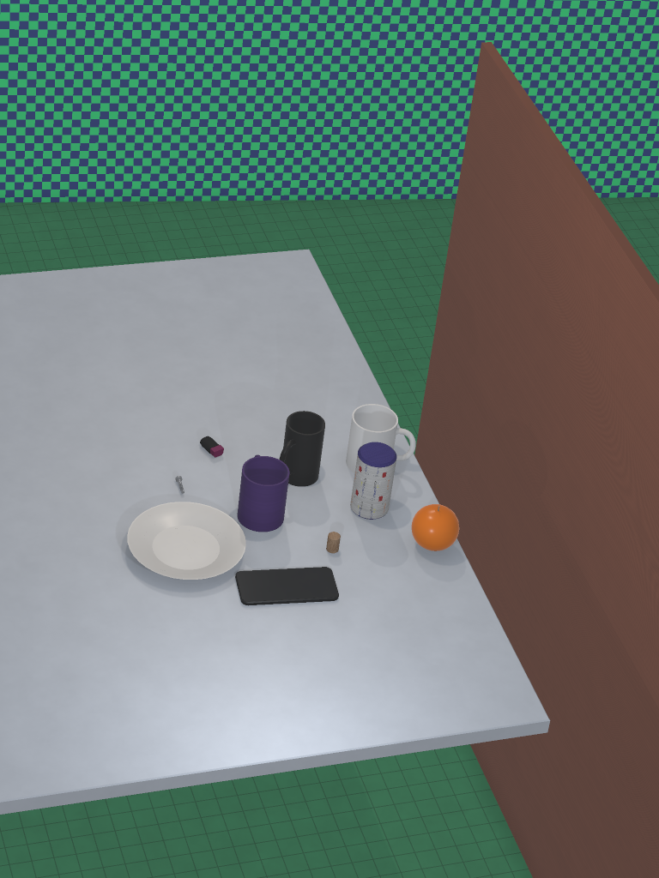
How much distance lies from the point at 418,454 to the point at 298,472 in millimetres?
1047

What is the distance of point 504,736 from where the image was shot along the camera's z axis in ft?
12.206

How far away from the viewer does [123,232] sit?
6348 millimetres

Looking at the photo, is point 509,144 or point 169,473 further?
point 509,144

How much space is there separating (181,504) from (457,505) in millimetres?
1032

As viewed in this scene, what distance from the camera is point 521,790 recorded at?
472.9 cm

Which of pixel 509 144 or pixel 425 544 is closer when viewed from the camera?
pixel 425 544

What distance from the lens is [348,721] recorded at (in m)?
3.679

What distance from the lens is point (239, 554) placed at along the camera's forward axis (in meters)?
3.930

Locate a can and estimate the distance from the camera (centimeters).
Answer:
[373, 480], 400.6 centimeters

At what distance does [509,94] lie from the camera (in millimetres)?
4415

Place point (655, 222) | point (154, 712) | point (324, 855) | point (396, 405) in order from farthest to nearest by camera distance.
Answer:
point (655, 222), point (396, 405), point (324, 855), point (154, 712)

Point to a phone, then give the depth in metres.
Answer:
(287, 586), 3.897 metres

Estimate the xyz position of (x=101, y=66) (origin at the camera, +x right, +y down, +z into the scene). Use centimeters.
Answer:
(-58.9, -96.3, 619.5)

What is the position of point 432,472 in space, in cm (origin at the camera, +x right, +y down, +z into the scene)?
(21.7, 6.9, 503.5)

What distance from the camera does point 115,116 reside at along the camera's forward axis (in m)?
6.295

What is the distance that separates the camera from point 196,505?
13.173 ft

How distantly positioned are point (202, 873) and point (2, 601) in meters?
1.050

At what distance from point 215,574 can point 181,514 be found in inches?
6.53
